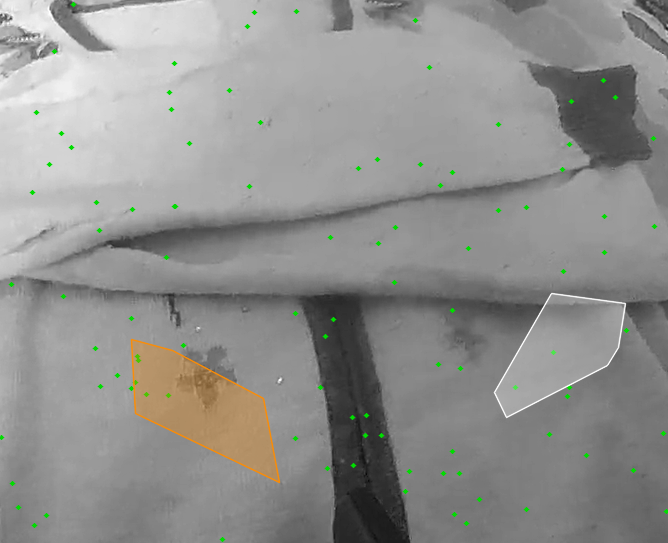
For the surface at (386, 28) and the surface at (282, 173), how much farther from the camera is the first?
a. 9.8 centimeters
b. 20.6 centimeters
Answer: a
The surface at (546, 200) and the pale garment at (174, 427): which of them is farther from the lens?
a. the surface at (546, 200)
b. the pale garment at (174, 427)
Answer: a
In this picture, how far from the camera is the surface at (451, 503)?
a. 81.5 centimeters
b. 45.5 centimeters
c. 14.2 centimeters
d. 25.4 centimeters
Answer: c
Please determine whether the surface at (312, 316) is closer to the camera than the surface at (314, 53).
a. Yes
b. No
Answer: a
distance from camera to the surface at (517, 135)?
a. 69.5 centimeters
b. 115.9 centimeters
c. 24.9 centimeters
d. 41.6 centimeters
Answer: c
